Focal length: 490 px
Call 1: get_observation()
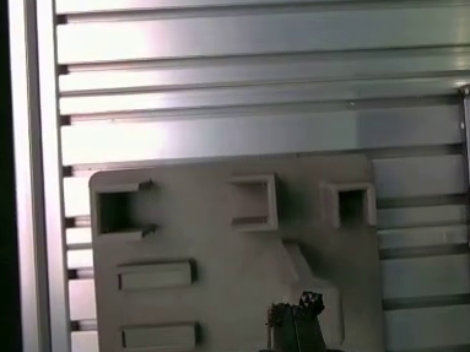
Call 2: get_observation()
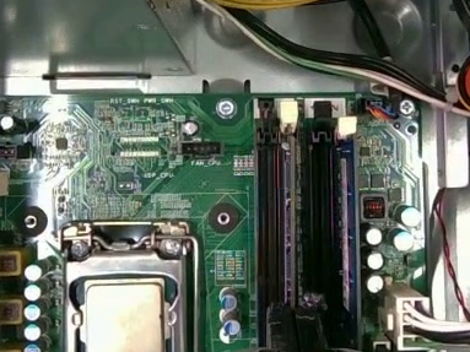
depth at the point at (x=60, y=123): 0.20 m
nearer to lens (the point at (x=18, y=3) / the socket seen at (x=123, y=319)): the point at (x=18, y=3)
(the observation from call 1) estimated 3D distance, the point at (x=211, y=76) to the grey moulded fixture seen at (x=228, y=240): 0.13 m
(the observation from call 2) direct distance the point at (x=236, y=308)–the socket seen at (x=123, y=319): 0.04 m
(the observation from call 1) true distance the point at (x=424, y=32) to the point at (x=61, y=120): 0.29 m
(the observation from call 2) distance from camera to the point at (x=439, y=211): 0.20 m
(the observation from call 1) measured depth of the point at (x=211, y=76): 0.38 m
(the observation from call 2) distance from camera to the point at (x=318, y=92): 0.20 m
